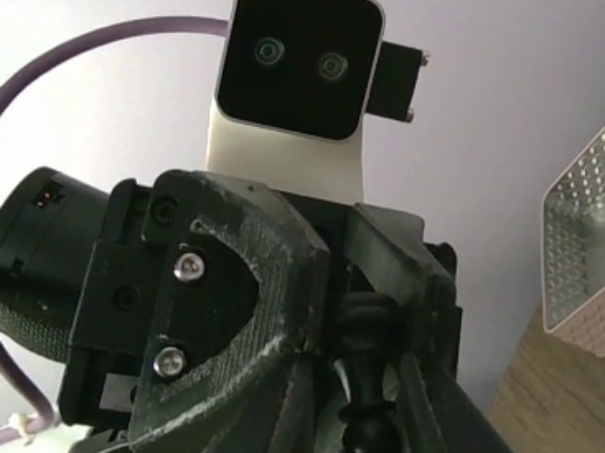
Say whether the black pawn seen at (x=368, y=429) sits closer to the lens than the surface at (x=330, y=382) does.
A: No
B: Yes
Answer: B
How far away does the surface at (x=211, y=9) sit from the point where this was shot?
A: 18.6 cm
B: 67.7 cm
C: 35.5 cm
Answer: B
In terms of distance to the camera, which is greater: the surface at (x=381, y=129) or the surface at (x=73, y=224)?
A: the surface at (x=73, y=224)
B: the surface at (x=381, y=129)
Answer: B
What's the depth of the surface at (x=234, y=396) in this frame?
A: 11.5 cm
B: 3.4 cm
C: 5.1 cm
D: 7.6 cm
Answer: A
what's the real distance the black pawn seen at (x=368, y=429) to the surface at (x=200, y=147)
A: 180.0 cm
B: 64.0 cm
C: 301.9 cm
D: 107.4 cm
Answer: B
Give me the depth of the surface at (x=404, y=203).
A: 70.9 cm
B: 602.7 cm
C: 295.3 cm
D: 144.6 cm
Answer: A
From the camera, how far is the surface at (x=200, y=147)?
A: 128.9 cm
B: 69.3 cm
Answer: B
